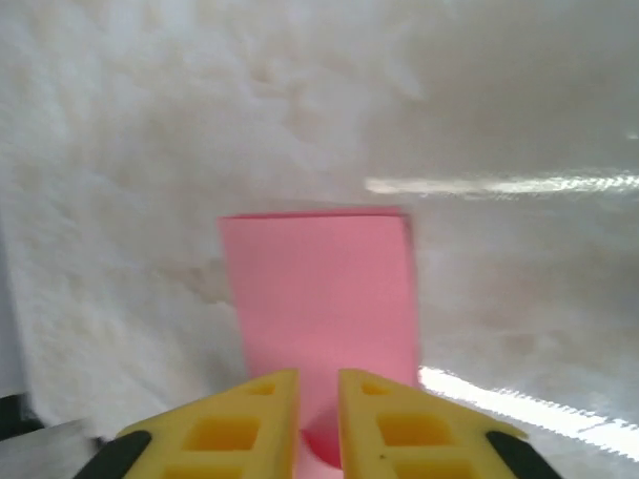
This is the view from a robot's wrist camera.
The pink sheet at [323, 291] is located 3.0 inches from the end effector's fingertips.
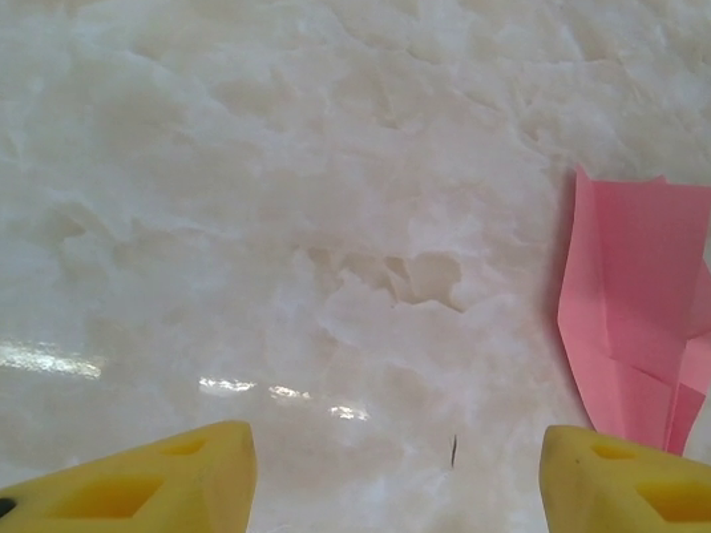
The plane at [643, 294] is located 8.8 inches from the end effector's fingertips.
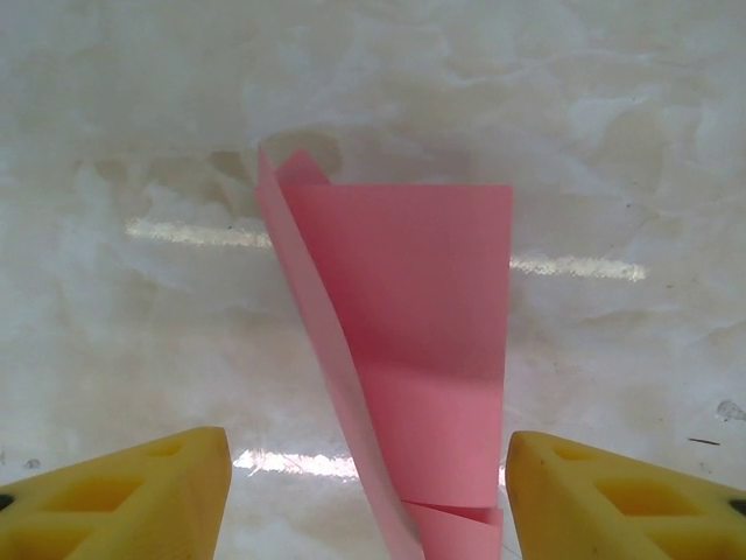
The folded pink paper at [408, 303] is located 1.9 inches from the end effector's fingertips.
